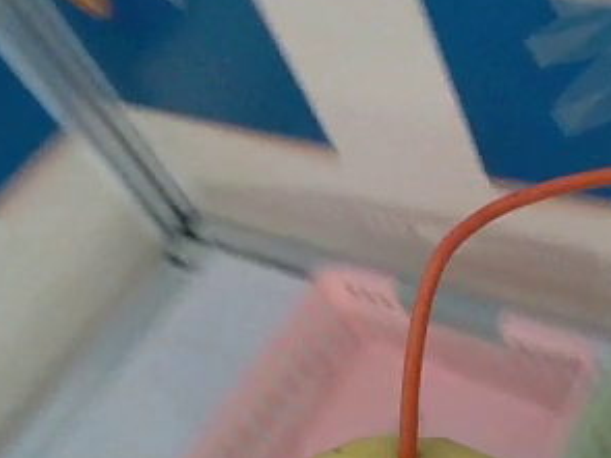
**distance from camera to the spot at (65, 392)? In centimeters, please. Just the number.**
74

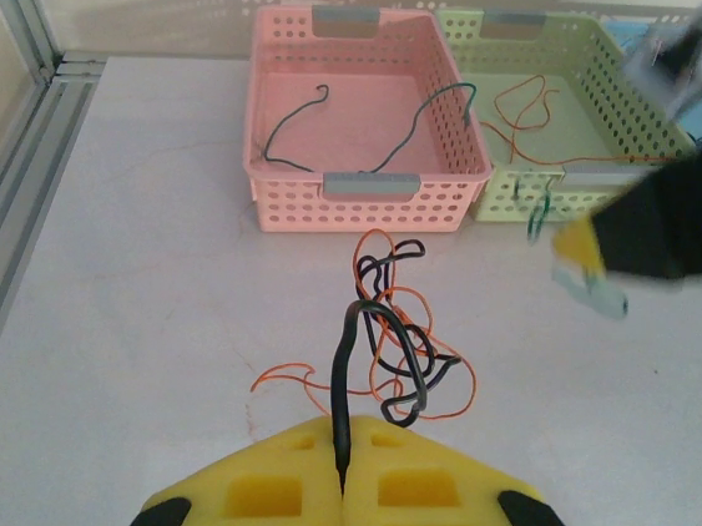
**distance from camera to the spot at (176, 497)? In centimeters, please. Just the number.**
7

